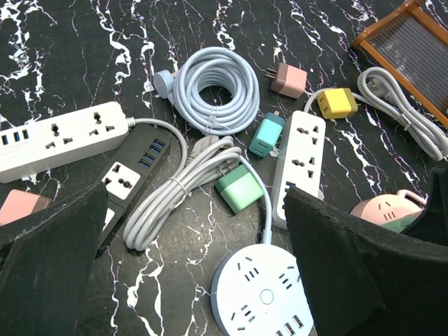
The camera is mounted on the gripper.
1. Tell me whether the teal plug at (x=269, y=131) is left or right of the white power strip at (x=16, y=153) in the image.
right
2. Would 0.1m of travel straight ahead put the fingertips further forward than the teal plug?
nope
